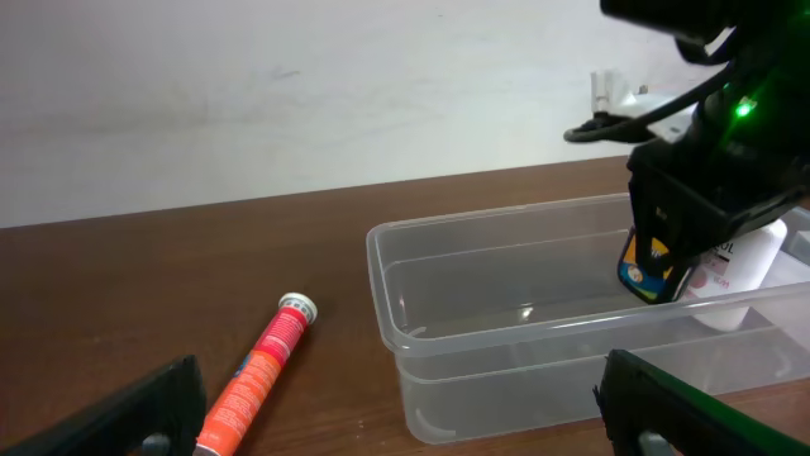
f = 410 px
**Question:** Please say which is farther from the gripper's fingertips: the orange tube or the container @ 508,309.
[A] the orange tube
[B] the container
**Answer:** [B]

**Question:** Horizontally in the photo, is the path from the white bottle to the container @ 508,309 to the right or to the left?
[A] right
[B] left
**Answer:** [B]

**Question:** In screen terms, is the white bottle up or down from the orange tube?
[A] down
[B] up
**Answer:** [B]

